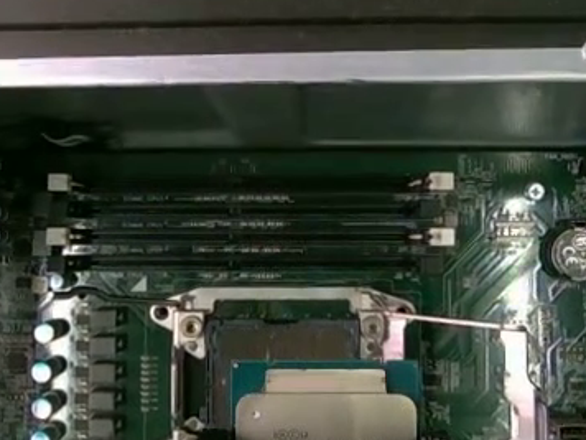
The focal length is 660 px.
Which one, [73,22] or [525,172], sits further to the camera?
[525,172]

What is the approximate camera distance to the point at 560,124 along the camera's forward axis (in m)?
0.215

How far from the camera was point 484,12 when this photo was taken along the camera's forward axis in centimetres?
10.8

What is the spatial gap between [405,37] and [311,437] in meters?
0.093

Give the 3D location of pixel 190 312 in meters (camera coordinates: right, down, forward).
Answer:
(-0.040, 0.035, 0.253)

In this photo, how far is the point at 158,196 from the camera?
0.257 metres

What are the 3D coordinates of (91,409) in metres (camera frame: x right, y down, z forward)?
(-0.078, 0.073, 0.252)

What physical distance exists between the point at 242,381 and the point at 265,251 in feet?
0.337

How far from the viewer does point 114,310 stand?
25.2 centimetres

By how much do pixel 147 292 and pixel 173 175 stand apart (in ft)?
0.155

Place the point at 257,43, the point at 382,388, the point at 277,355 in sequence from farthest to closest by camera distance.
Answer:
the point at 277,355 > the point at 382,388 > the point at 257,43

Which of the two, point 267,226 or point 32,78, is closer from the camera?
point 32,78

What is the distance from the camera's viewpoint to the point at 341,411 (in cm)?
15.4

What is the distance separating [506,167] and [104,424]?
0.605 feet

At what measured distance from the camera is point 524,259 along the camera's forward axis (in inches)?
10.10

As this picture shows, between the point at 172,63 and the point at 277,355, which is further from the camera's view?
the point at 277,355

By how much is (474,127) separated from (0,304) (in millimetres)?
193

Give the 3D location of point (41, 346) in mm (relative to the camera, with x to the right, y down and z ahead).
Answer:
(-99, 50, 257)

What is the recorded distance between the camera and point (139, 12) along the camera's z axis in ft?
0.359

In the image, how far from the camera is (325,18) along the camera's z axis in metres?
0.109

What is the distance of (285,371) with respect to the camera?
159 millimetres

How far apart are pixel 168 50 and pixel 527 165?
0.614 ft

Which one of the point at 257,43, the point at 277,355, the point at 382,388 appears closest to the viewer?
the point at 257,43
